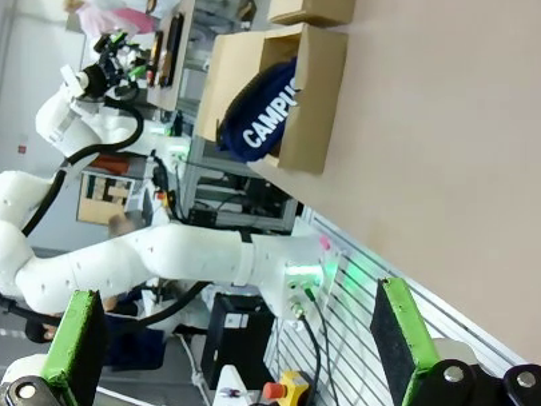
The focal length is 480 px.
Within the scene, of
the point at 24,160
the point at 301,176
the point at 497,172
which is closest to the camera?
the point at 497,172

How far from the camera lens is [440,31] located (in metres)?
0.570

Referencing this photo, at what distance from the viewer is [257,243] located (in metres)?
1.019

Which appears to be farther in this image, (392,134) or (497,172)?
(392,134)

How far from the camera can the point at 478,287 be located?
1.573 feet

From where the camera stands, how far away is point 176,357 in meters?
4.279

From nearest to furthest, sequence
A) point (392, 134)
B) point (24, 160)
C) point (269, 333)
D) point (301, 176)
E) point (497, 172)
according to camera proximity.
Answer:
point (497, 172) < point (392, 134) < point (301, 176) < point (269, 333) < point (24, 160)

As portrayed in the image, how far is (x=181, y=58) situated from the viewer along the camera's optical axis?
2.205m

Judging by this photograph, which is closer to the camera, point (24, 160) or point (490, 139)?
point (490, 139)

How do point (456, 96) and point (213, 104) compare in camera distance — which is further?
point (213, 104)

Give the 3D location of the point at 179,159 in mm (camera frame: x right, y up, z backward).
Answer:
(-446, 213, -2378)

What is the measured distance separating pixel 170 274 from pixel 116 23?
379.3 centimetres

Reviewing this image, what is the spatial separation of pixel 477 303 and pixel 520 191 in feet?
0.402

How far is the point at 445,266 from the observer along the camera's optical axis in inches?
20.90

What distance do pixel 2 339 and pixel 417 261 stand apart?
4327 mm

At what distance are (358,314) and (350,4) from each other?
0.564m

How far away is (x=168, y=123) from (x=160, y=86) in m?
0.416

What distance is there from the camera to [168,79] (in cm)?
234.6

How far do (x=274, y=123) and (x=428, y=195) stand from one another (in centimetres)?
36.0

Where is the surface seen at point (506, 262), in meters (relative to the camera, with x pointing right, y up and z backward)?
(0.236, -0.061, -0.447)

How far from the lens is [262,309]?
2.429 metres

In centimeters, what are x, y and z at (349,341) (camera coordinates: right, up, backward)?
(15.8, -27.0, -93.0)

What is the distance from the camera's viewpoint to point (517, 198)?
17.49 inches
